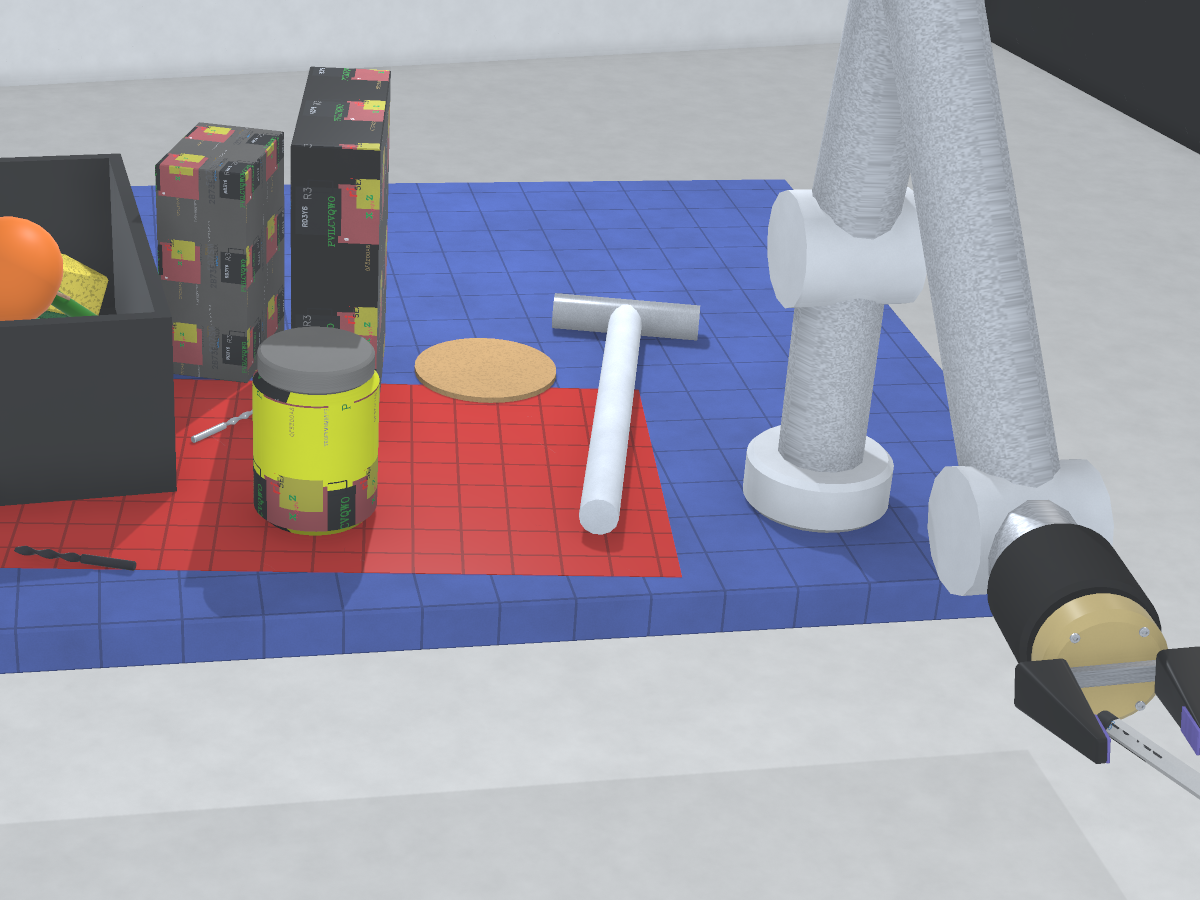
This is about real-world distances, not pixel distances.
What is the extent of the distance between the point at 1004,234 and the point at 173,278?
0.596 metres

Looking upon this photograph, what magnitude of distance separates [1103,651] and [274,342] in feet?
1.756

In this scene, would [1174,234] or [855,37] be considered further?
[1174,234]

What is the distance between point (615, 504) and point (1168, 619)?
1.783 meters

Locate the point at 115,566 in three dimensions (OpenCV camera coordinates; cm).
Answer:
(-28.5, 6.9, 124.4)

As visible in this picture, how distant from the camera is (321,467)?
1.270 meters

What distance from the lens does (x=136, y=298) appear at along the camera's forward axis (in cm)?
140.0

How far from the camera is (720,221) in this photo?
1.834m

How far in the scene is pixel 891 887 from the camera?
7.696 ft

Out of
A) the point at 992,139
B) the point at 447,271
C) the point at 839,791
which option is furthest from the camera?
the point at 839,791

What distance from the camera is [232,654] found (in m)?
1.218

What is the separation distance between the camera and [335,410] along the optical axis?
4.121 feet

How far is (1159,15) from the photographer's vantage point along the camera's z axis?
15.882ft

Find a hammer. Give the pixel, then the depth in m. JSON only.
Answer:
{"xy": [616, 386], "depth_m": 1.458}

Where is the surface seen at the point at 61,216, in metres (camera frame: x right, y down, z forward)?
(-0.391, -0.169, 1.534)

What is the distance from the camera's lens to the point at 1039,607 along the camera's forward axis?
104.4cm

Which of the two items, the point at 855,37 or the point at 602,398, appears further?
the point at 602,398

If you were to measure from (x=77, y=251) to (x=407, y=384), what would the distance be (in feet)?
0.887
